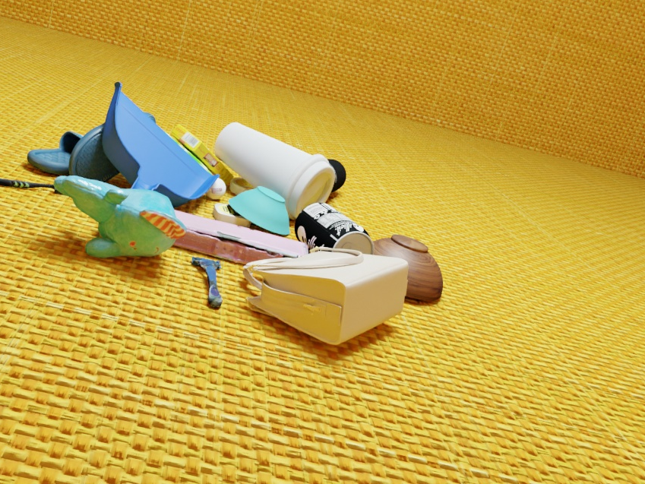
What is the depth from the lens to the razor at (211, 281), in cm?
93.0
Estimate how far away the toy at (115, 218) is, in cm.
93.3
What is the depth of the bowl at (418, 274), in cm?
110.4
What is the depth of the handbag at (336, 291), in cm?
92.7
